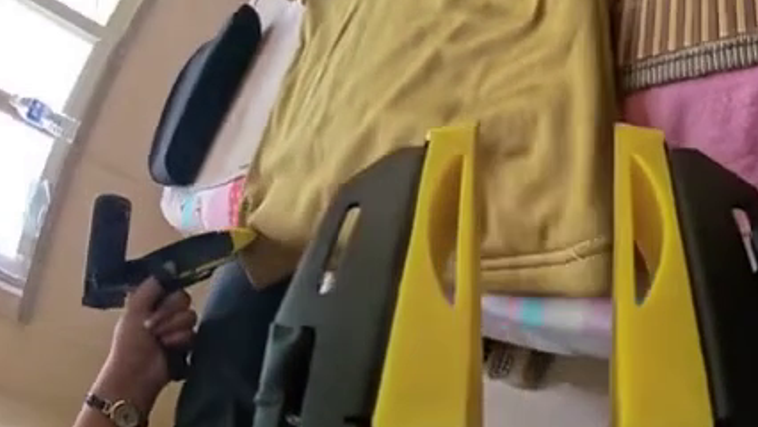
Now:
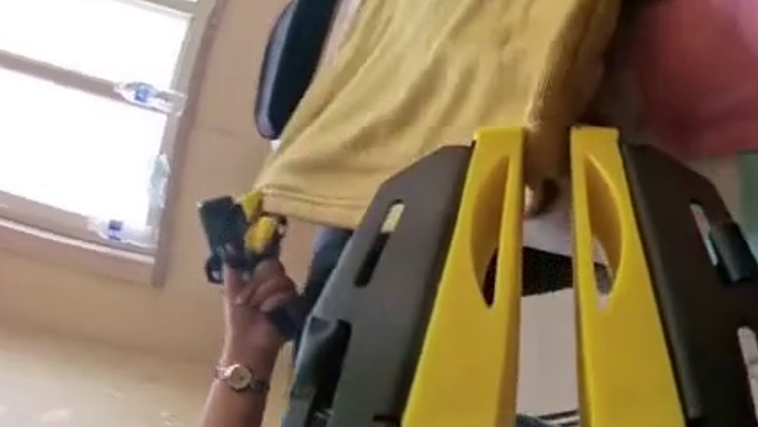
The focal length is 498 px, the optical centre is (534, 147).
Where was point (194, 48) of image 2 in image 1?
[96, 75]
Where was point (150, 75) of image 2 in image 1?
[46, 94]
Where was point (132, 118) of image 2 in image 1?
[20, 135]
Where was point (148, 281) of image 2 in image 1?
[13, 315]
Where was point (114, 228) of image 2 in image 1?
out of view
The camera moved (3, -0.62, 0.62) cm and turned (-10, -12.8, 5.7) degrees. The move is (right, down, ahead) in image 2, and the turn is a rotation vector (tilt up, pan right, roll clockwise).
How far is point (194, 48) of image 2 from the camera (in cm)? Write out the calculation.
Same point in image 1: (96, 75)
Lens distortion: too large to triangulate
Depth ~ 153.0 cm
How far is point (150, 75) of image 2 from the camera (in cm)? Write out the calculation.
Same point in image 1: (46, 94)
Lens distortion: too large to triangulate
Depth ~ 152.1 cm
